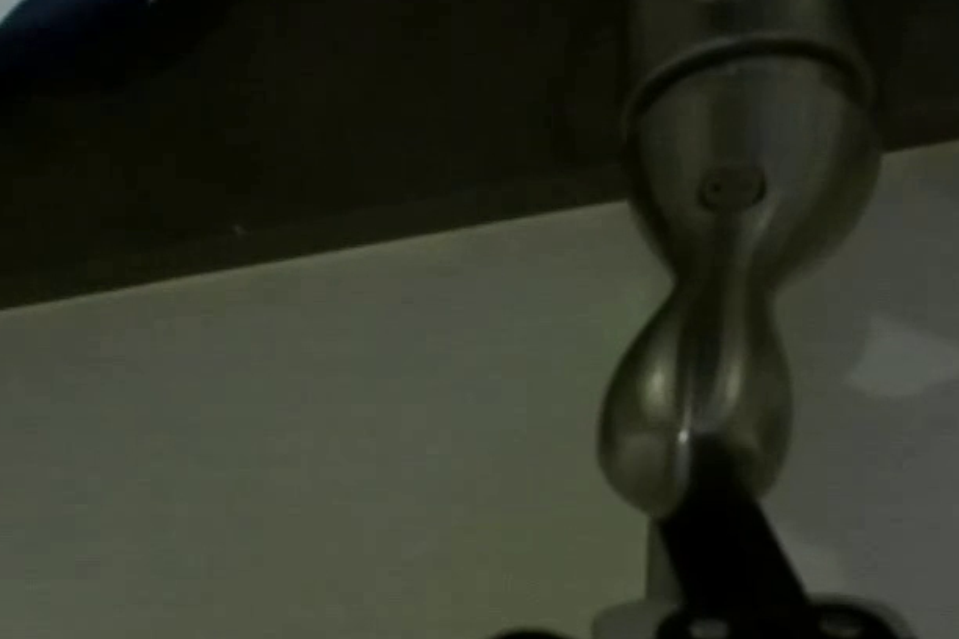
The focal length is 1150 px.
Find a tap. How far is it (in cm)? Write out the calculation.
Location: (748, 140)
Endpoints: (633, 209), (865, 202)
Size in the image = √((865 − 633)² + (209 − 202)²) = 232 px
Physical size ≈ 4.3 cm
Depth = focal length × physical size ÷ size in the image = 1150 × 4.3 ÷ 232 = 21.3 cm
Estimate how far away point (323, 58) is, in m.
0.365
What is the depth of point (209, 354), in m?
0.374
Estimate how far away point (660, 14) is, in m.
0.219
